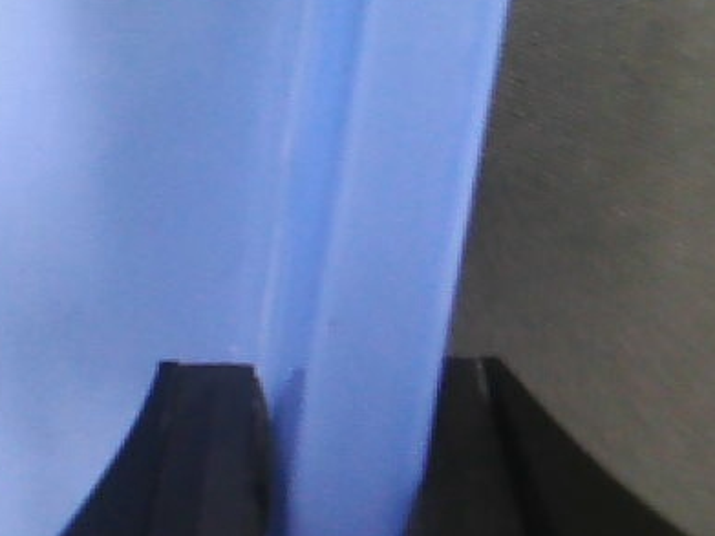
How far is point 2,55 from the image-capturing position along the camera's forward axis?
5.99 inches

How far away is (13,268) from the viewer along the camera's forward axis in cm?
16.3

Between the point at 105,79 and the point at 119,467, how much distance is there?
0.085 m

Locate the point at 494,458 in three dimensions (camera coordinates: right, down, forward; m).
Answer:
(0.014, 0.019, 0.095)

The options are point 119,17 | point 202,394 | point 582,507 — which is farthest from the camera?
point 119,17

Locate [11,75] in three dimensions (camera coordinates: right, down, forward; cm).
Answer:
(-6.0, -3.3, 15.3)

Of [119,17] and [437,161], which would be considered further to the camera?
[119,17]

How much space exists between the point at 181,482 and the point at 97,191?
85mm

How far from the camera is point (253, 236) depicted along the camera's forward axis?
16.5cm

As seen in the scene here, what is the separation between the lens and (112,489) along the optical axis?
0.287ft

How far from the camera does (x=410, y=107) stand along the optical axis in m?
0.095

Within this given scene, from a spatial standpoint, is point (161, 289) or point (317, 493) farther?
point (161, 289)

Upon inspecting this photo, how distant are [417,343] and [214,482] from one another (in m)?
0.025

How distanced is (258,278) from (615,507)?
9.5 centimetres

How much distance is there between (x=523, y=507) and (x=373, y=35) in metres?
0.049

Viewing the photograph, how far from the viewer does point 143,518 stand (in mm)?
83

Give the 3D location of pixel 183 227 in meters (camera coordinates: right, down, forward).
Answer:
(-0.032, -0.007, 0.164)

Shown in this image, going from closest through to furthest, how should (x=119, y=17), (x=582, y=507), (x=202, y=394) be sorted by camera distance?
(x=582, y=507) < (x=202, y=394) < (x=119, y=17)

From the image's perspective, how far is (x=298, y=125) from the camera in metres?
0.158

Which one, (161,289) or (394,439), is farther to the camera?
(161,289)

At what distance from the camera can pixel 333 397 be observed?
9.5cm

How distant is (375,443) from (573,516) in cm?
2.2

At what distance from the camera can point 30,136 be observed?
0.513ft
